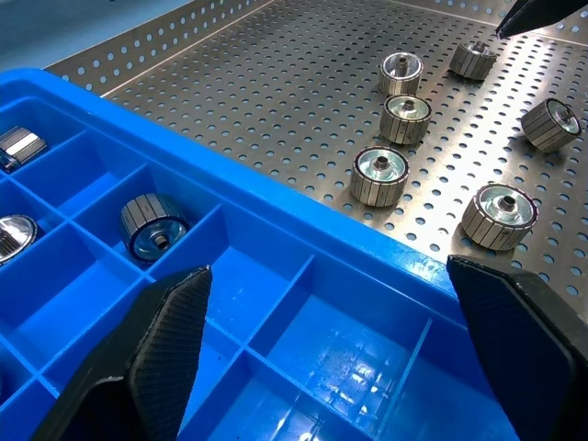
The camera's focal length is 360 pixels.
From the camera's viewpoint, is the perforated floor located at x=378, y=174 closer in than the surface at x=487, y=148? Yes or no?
yes
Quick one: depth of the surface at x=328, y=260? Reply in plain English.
The scene depth at the surface at x=328, y=260 is 15 cm.
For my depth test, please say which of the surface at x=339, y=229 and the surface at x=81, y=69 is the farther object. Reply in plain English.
Between the surface at x=339, y=229 and the surface at x=81, y=69, the more distant from the lens is the surface at x=81, y=69.
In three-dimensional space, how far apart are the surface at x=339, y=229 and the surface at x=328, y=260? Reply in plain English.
The surface at x=328, y=260 lies at a distance from the surface at x=339, y=229 of about 2 cm.
